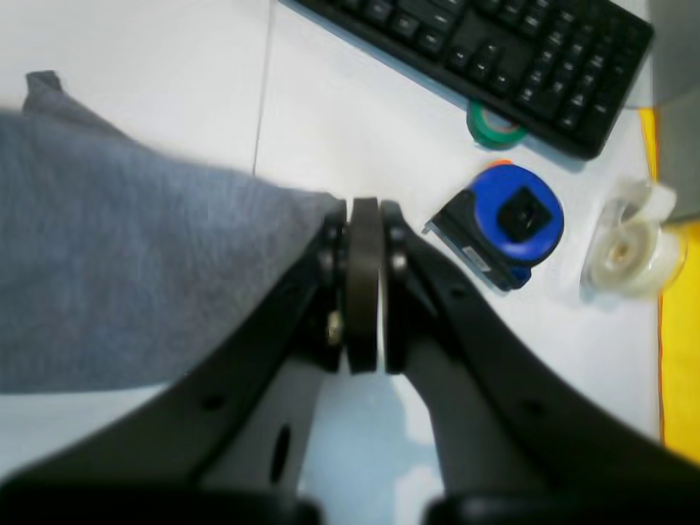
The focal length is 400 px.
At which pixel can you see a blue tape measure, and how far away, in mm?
[506,222], 273 mm

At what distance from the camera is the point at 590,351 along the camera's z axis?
322 millimetres

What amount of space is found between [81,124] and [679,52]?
0.483 metres

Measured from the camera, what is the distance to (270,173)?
0.322 m

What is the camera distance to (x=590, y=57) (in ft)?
0.993

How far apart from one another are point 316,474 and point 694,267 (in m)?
0.360

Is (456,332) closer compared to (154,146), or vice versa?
(456,332)

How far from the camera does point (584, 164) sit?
0.337 meters

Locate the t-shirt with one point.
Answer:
[87, 255]

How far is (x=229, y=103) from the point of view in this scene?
326 millimetres

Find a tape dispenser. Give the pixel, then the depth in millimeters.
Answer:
(633,243), 291 millimeters

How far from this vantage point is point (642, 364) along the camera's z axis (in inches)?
12.73

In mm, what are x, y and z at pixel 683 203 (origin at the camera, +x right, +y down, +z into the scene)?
(266, -47, 303)

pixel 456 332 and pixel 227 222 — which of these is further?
pixel 227 222

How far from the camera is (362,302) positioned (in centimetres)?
9.3

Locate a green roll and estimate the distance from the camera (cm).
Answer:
(492, 128), 31.4 cm

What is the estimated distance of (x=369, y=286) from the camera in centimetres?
9.3

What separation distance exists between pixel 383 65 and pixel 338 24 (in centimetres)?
4.7

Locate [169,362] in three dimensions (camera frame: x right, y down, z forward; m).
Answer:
(-0.128, 0.071, 0.291)

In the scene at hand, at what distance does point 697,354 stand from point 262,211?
1.245 ft

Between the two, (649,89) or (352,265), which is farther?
(649,89)
